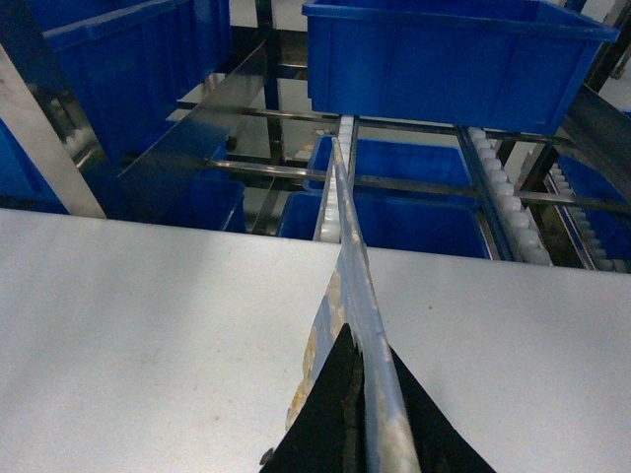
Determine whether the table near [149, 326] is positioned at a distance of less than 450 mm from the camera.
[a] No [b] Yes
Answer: b
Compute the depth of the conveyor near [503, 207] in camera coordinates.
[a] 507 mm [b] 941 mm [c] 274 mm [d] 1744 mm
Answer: a
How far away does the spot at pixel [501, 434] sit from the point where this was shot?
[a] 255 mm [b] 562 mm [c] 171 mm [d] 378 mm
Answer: a
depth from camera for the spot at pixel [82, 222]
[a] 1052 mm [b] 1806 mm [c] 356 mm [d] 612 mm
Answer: c
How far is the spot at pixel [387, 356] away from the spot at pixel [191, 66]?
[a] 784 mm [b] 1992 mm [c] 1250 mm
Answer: a
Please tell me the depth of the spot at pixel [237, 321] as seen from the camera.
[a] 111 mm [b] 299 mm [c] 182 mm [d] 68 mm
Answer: b
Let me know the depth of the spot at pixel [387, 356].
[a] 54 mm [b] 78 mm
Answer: b
